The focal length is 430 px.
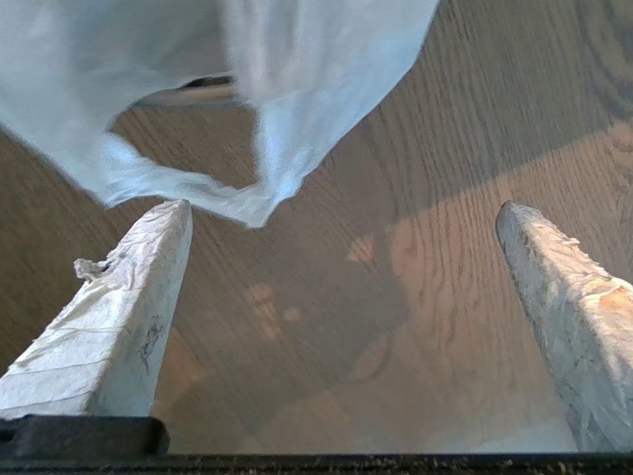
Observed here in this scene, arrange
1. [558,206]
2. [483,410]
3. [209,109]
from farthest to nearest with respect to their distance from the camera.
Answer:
[483,410], [558,206], [209,109]

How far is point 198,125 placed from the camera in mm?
426

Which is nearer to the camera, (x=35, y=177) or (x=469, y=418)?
(x=35, y=177)

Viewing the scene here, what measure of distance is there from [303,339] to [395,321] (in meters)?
0.122

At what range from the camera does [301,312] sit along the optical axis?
0.532 m

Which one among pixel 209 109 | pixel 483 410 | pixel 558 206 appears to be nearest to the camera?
pixel 209 109

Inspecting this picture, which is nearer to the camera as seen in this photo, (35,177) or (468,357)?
(35,177)

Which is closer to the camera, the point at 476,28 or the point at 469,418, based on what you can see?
the point at 476,28

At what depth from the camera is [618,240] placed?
22.12 inches

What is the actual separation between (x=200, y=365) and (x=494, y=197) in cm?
42.0

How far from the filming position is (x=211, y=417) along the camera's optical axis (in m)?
0.590

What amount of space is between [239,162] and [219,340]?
231 millimetres

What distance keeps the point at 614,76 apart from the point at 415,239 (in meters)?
0.273

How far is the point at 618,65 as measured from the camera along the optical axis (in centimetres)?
45.5

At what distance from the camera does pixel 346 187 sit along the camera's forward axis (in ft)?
1.548

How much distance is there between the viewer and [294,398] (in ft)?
1.926

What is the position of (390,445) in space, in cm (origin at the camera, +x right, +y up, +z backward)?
(11.1, -31.4, -64.0)

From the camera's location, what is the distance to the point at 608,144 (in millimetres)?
495

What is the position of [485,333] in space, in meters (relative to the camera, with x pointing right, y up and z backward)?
(0.228, -0.131, -0.579)

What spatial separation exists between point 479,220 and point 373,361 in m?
0.233

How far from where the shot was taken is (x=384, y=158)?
1.524 ft

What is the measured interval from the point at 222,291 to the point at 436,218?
0.878ft

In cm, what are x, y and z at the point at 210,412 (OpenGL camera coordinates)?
(-14.9, -24.3, -58.6)
